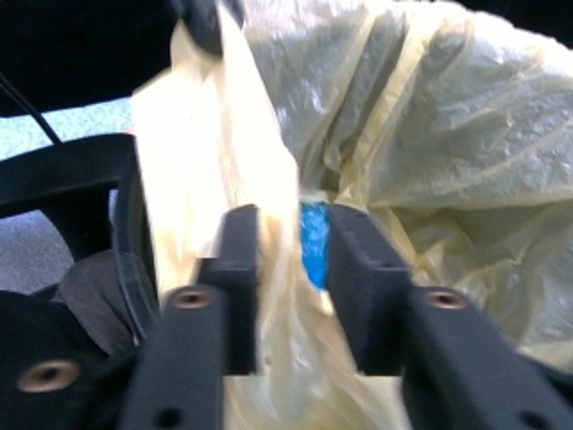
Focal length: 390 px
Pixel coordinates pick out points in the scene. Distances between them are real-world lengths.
Q1. How much distance lies between pixel (x=27, y=181) and pixel (x=86, y=120), point to point? Reply in plain English.
A1. roughly 101.1 cm

Q2. Which one is closer up, pixel (x=43, y=310) or pixel (x=233, y=278)? Reply in plain English.
A2. Pixel (x=233, y=278) is closer.

Q3. What's the distance to pixel (x=22, y=307) from the camera position? Reply in plain English.
A3. About 41.3 cm.

